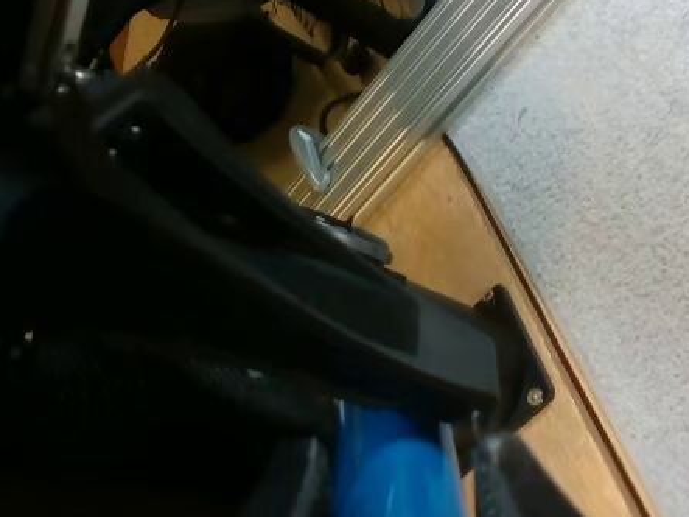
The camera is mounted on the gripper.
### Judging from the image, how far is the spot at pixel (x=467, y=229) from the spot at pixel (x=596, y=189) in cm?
Approx. 9.5 cm

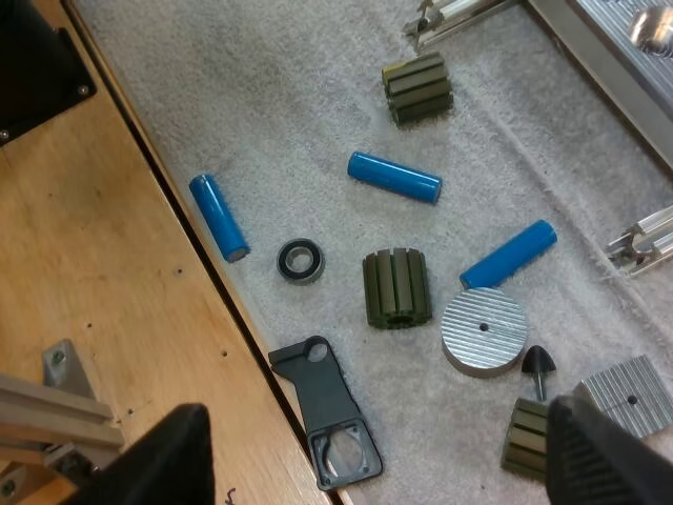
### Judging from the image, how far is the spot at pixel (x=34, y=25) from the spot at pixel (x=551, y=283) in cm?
Approx. 40.5 cm

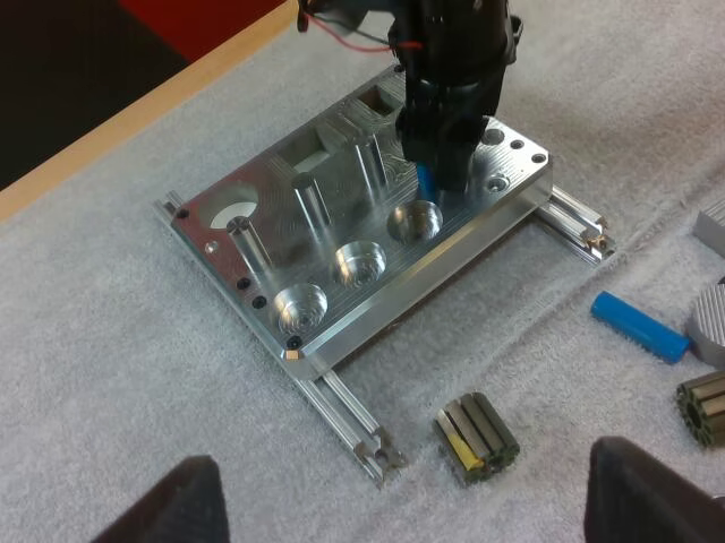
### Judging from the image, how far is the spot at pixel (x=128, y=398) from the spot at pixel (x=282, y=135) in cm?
Approx. 27.2 cm

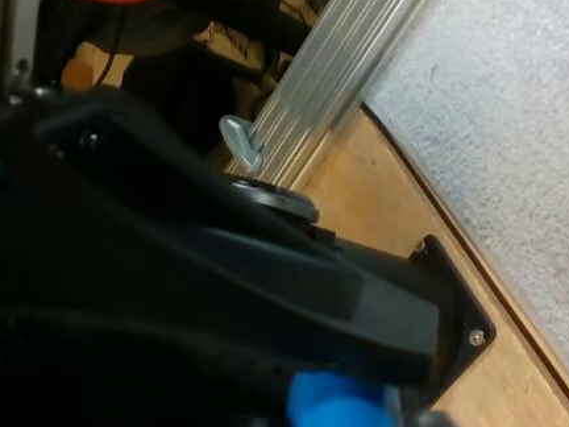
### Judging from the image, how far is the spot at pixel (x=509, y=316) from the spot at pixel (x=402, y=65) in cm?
Approx. 19.4 cm

